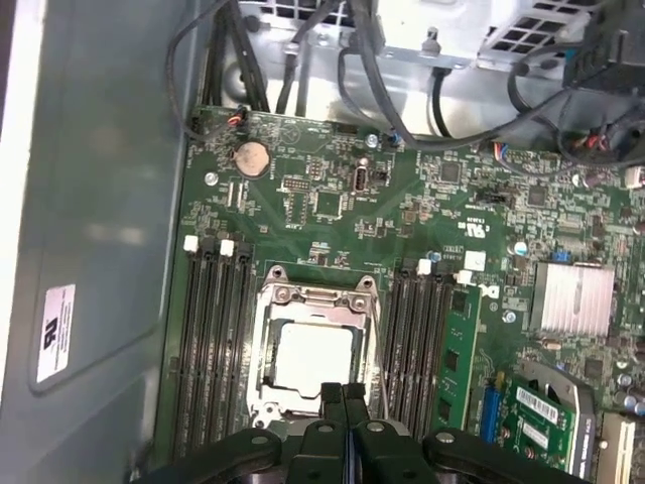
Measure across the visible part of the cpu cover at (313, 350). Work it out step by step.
True size ~ 7.4 cm
Edge pixels: (253, 344), (374, 357)
Size in pixels = sqrt((374 - 253)**2 + (357 - 344)**2) = 122 px
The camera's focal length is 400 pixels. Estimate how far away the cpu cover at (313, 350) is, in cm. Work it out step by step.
Depth = focal length * true size / size in pixels = 400 * 7.4 / 122 = 24.3 cm
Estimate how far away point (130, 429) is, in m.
0.215
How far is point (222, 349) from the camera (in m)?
0.241
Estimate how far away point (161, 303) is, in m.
0.233
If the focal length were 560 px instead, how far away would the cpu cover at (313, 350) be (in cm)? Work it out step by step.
Depth = focal length * true size / size in pixels = 560 * 7.4 / 122 = 34.0 cm
